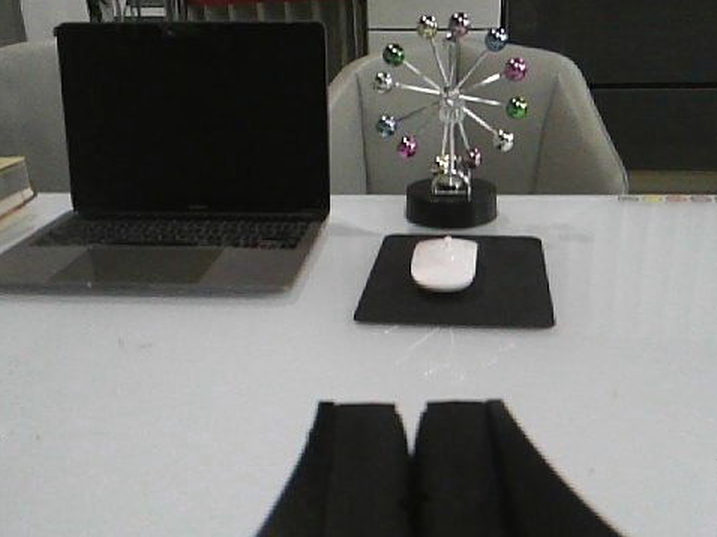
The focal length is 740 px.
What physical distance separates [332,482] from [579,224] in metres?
0.744

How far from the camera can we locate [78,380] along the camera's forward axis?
0.539m

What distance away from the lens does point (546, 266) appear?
0.691m

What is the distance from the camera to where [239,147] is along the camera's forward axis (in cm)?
83.0

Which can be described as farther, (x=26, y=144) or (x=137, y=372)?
(x=26, y=144)

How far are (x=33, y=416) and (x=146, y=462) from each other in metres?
0.102

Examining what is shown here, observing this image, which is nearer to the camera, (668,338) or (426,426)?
(426,426)

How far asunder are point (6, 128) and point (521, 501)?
1299 millimetres

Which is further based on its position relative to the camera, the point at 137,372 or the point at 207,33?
the point at 207,33

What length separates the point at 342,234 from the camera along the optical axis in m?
0.794

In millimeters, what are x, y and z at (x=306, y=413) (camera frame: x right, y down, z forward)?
(-33, 94, 485)

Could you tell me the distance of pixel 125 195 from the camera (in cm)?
86.2

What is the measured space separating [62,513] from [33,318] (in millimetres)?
265

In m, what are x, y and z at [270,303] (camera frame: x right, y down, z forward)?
(-0.075, 0.030, 0.640)

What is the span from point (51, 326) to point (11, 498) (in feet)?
0.712

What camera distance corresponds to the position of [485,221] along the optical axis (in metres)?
0.807

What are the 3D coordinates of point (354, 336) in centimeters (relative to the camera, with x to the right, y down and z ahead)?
(-0.3, 5.3, 58.0)

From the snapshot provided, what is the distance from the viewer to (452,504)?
0.303 ft

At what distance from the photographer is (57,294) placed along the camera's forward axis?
0.677 m

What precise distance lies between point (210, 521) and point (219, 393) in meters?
0.126

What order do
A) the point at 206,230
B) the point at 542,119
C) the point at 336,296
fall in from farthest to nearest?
the point at 542,119, the point at 206,230, the point at 336,296

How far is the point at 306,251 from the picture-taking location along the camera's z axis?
2.378ft

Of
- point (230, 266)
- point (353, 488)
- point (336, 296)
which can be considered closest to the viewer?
point (353, 488)
